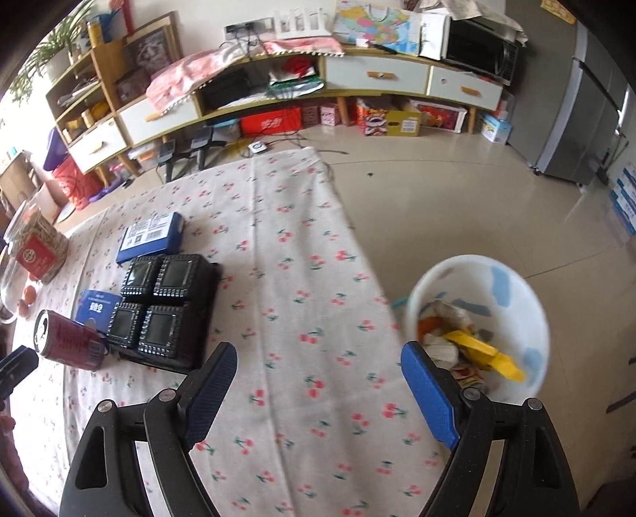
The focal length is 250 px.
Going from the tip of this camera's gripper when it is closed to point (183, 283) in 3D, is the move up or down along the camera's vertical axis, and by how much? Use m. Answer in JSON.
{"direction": "up", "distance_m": 0.033}

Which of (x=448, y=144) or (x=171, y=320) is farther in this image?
(x=448, y=144)

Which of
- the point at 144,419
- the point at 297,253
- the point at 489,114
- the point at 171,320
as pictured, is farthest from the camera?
the point at 489,114

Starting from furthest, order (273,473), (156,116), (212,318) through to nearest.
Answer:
1. (156,116)
2. (212,318)
3. (273,473)

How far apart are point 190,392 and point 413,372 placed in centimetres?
8.9

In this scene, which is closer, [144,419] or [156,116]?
[144,419]

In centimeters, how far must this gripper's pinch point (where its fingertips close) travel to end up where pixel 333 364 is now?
6.6

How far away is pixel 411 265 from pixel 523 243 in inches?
19.40

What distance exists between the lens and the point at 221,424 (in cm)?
16.1

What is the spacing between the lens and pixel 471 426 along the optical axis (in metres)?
0.05

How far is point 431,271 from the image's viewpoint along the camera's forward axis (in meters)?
0.24

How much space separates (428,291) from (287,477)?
0.711 ft

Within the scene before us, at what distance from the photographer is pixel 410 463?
0.14m

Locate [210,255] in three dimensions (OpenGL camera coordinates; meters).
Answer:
(-0.117, 0.026, -0.245)

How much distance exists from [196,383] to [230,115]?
1167mm

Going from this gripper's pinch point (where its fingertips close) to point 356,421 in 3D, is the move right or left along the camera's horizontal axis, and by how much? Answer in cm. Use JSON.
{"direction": "right", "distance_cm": 2.7}

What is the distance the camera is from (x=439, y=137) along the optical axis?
3.207 feet

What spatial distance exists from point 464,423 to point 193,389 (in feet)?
0.30

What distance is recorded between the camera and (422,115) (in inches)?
37.78

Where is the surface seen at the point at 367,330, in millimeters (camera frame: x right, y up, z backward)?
(40, -43, -202)

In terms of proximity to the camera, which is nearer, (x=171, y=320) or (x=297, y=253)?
(x=171, y=320)

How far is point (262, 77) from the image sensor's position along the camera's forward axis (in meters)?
0.81

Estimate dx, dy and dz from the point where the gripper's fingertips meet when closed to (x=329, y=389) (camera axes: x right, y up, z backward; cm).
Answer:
(0.6, -4.8, -4.7)

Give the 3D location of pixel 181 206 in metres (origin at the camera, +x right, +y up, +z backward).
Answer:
(-0.191, 0.102, -0.290)

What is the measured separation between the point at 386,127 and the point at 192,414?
116.7 centimetres

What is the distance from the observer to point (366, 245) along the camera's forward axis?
63.9 cm

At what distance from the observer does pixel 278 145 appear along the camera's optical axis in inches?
36.55
